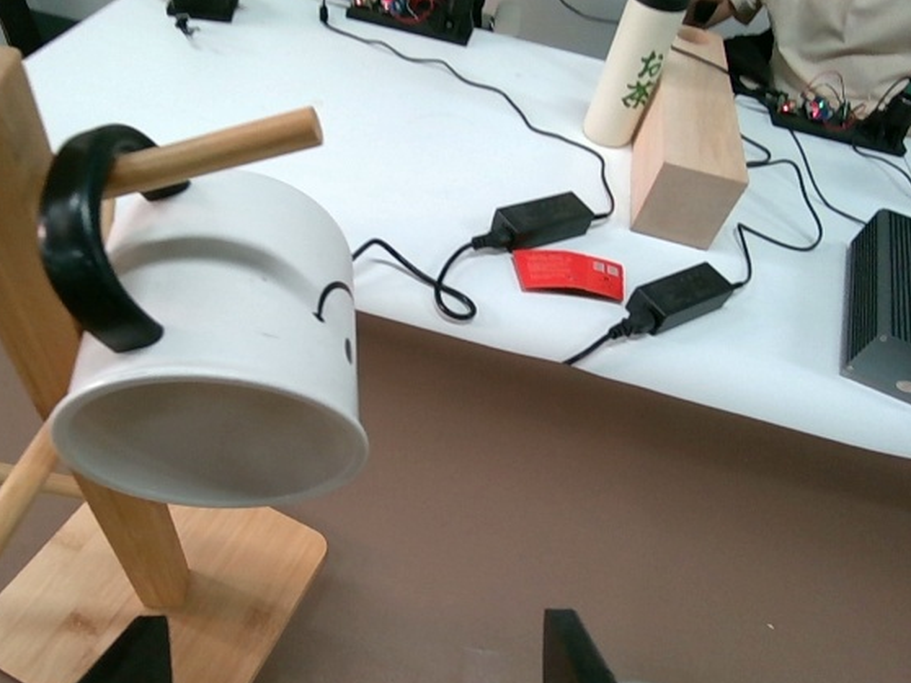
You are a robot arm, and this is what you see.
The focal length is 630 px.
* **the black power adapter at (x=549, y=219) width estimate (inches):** 2.0
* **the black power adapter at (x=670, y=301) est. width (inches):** 2.0
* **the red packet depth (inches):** 25.7
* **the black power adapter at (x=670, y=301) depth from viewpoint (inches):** 24.6
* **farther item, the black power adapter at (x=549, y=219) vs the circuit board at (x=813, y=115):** circuit board
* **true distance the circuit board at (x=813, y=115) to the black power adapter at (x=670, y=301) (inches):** 24.2
